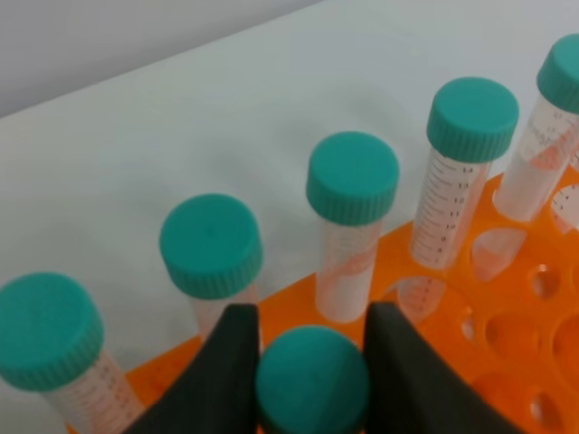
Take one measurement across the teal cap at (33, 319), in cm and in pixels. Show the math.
True size ~ 2.3 cm
Endpoints: (11, 281), (69, 382)
Size in pixels = sqrt((69 - 11)**2 + (382 - 281)**2) = 116 px
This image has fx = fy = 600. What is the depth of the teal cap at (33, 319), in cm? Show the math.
Distance = focal length * true size / size in pixels = 600 * 2.3 / 116 = 11.9 cm
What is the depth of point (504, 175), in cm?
20.2
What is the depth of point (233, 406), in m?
0.087
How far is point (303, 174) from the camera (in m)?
0.287
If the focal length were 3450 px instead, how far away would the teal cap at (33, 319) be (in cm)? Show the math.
Distance = focal length * true size / size in pixels = 3450 * 2.3 / 116 = 68.4 cm
